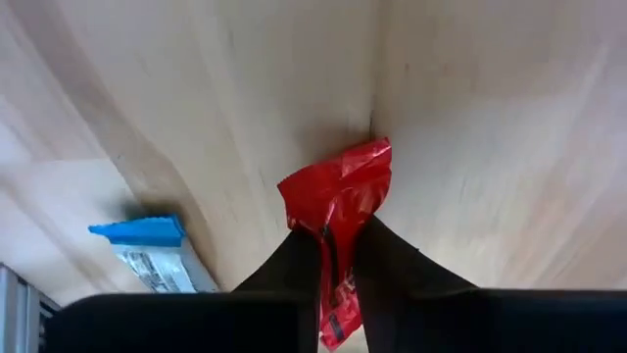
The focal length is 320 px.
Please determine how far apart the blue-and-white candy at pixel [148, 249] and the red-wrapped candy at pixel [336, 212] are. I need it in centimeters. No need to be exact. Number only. 8
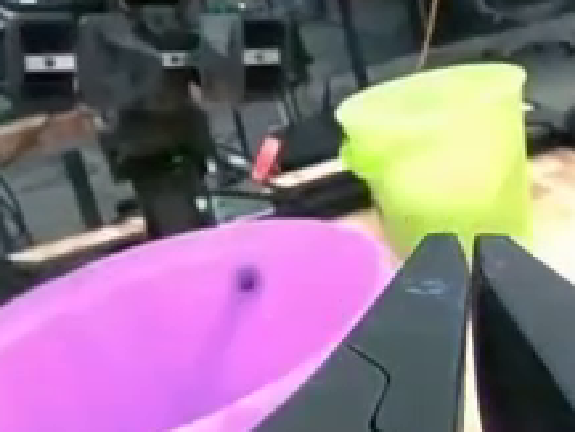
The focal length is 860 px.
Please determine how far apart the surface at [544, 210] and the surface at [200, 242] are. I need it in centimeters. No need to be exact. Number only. 34
